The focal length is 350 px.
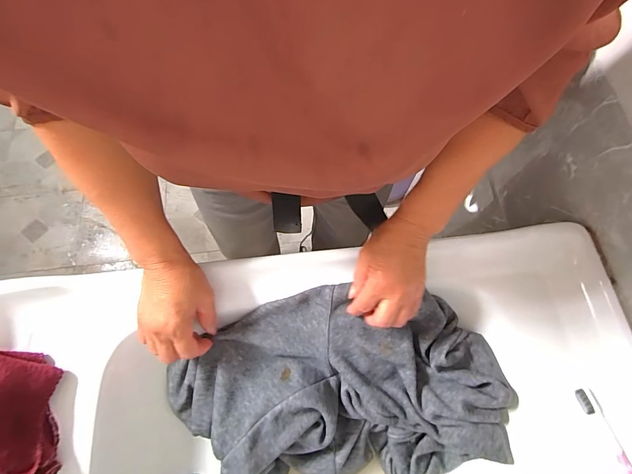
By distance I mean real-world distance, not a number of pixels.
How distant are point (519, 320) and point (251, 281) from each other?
378mm

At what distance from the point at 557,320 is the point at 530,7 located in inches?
17.49

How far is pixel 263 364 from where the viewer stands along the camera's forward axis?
48.5 centimetres

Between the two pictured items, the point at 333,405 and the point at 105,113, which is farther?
the point at 333,405

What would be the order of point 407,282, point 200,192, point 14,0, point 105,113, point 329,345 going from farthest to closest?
1. point 200,192
2. point 329,345
3. point 407,282
4. point 105,113
5. point 14,0

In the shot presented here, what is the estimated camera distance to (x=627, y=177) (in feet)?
1.390

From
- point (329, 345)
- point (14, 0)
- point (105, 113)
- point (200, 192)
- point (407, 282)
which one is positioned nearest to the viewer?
point (14, 0)

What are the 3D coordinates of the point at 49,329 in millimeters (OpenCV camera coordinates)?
(-343, 120, 477)

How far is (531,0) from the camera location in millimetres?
164

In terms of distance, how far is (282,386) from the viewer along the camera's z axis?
465 millimetres

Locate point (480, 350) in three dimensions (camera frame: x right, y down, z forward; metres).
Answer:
(0.231, 0.158, 0.490)

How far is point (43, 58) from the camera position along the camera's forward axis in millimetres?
174

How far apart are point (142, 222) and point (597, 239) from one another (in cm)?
59.0

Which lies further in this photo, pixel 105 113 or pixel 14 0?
pixel 105 113

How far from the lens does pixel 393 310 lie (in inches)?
16.33

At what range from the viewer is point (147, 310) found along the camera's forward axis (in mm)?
429

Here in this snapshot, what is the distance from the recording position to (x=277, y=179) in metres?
0.238

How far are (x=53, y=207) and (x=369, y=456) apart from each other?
142.1cm

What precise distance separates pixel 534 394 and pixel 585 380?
0.213ft

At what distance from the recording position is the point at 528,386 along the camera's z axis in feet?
1.551

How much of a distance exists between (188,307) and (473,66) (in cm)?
37.8

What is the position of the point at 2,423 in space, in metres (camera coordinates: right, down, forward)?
(-0.325, 0.194, 0.388)

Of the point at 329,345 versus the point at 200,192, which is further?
the point at 200,192
